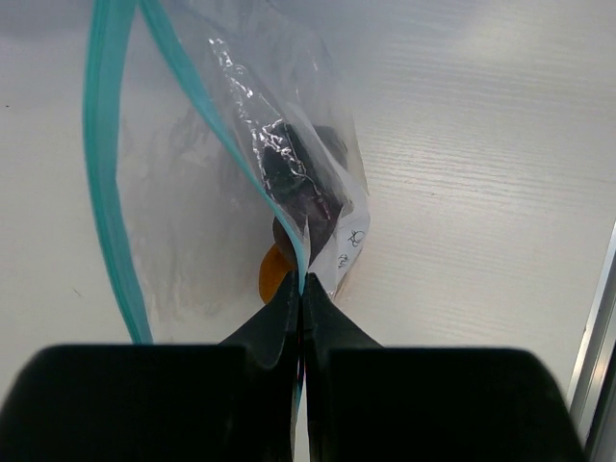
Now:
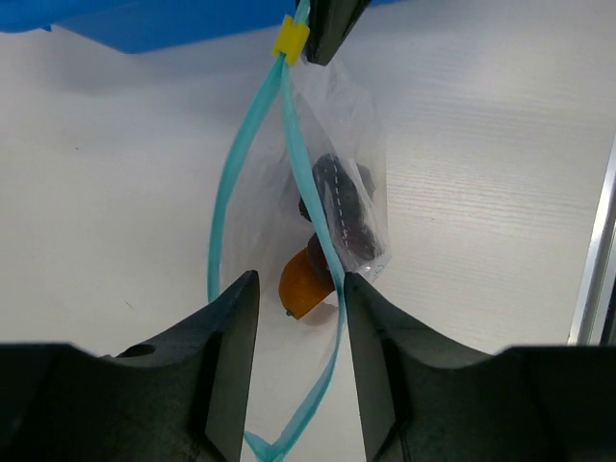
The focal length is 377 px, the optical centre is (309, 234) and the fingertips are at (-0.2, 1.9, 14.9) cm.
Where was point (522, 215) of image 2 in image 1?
[537, 190]
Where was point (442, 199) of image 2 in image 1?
[444, 171]
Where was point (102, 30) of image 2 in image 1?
out of view
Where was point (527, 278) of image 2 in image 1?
[541, 264]
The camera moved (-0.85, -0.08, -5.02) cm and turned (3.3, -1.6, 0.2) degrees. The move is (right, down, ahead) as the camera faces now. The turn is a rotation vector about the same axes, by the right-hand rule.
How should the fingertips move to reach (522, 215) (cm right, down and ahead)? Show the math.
Same point in image 1: (537, 190)
Lens distortion: small
Without the rotation = (537, 190) rotated by (-3.3, 1.6, -0.2) degrees = (550, 210)
Shift in x = 550 - 522 = 28 px
Pixels from centre = 550 - 309 = 241 px
Depth = (focal length · move right - pixels from centre · move ahead) / shift = (377 · (-0.85) - 241 · (-5.02)) / 28 = (-320.45 - (-1209.82)) / 28 = 889.37 / 28 = 31.8 cm
Right of the camera ≈ 18.2 cm
Down from the camera ≈ -1.7 cm
From the fingertips = (right, down, depth) - fingertips = (18.2, -1.7, 31.8) - (-0.2, 1.9, 14.9) = (18.4, -3.6, 16.9) cm
Would closing now pinch that exact spot? no
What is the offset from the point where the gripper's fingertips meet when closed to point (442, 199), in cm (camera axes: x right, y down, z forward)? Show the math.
Same point in image 1: (444, 171)
Lens distortion: small
Without the rotation = (444, 171) rotated by (-3.3, 1.6, -0.2) degrees = (455, 192)
Shift in x = 455 - 442 = 13 px
Pixels from centre = 455 - 309 = 146 px
Depth = (focal length · move right - pixels from centre · move ahead) / shift = (377 · (-0.85) - 146 · (-5.02)) / 13 = (-320.45 - (-732.92)) / 13 = 412.47 / 13 = 31.7 cm
Right of the camera = (x - centre x) · depth / focal length = (442 - 309) · 31.7 / 377 = 11.2 cm
Down from the camera = (y - centre y) · depth / focal length = (199 - 234) · 31.7 / 377 = -2.9 cm
From the fingertips = (right, down, depth) - fingertips = (11.2, -2.9, 31.7) - (-0.2, 1.9, 14.9) = (11.4, -4.8, 16.8) cm
Would closing now pinch that exact spot? no
